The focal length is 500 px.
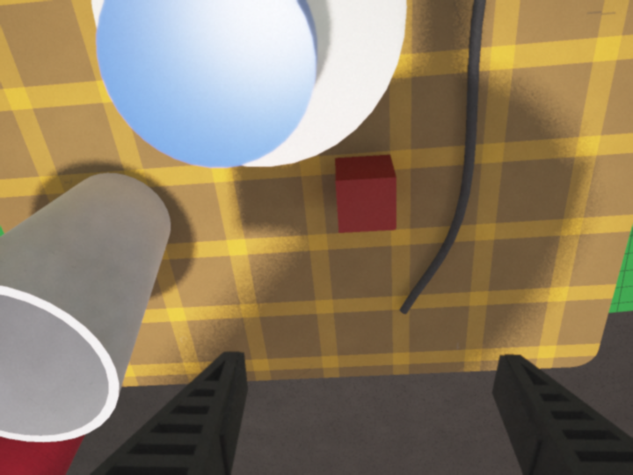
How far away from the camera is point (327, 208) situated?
234mm

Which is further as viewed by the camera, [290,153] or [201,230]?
[201,230]

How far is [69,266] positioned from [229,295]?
4.36 inches

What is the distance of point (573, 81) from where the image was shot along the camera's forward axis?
7.94 inches

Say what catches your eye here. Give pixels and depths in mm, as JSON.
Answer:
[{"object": "cup", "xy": [86, 286], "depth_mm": 157}, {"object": "bottle", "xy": [246, 73], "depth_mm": 69}, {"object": "block", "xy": [366, 193], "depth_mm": 203}]

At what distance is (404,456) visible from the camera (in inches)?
51.37

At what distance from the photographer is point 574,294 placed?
0.256 m

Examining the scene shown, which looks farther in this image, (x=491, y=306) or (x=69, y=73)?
(x=491, y=306)

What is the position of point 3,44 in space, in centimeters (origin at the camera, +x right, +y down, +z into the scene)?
(-12.4, -7.7, 20.0)

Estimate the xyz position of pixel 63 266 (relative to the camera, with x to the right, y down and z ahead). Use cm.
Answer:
(-7.9, 0.9, 15.7)

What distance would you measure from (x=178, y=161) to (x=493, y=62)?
139mm

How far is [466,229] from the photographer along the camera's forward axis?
23.8cm

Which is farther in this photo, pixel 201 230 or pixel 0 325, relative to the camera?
pixel 201 230

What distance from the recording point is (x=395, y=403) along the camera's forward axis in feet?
3.941

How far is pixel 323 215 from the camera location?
23.6 centimetres

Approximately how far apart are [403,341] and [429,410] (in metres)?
1.027

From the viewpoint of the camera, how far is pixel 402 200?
231mm

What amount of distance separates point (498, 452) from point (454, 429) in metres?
0.148
